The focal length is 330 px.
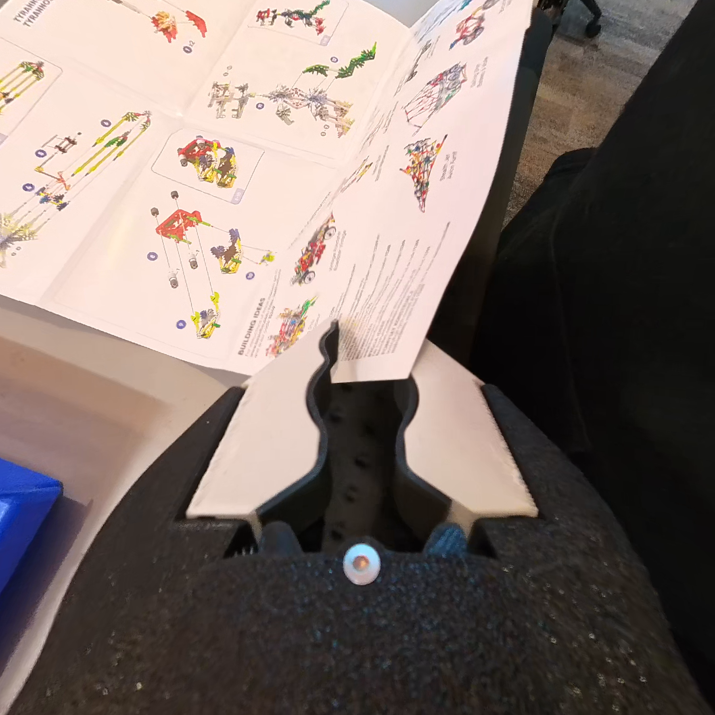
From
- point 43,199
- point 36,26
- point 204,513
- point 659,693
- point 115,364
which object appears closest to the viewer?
point 659,693

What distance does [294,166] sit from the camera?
268 mm

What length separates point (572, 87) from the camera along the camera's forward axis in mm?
1571

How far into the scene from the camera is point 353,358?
0.432ft

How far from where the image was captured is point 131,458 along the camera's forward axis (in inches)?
8.49

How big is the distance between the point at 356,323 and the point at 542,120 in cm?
197.5

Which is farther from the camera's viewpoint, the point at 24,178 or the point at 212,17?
the point at 212,17

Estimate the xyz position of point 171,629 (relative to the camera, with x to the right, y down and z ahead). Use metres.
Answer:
(-0.025, 0.037, 0.045)

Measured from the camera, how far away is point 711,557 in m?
0.120

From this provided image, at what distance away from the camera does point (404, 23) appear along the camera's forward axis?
311 millimetres

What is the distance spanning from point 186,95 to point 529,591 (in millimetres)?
381

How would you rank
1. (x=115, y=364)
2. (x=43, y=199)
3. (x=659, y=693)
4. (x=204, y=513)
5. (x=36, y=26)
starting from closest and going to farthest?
(x=659, y=693) → (x=204, y=513) → (x=115, y=364) → (x=43, y=199) → (x=36, y=26)

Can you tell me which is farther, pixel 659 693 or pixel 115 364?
pixel 115 364

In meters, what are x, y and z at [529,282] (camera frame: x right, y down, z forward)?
(0.117, -0.051, 0.216)

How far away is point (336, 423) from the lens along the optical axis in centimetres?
20.8

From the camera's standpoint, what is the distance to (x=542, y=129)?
1.504 m

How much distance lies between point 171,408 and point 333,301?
0.451 feet

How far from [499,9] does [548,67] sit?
211.6cm

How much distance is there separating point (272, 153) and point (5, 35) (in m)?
0.230

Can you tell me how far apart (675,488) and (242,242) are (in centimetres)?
28.7

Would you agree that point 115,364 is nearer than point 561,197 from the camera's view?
Yes

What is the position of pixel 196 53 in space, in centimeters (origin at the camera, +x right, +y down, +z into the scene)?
(-13.9, -26.5, 28.7)

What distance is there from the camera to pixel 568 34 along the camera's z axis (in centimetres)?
164.4
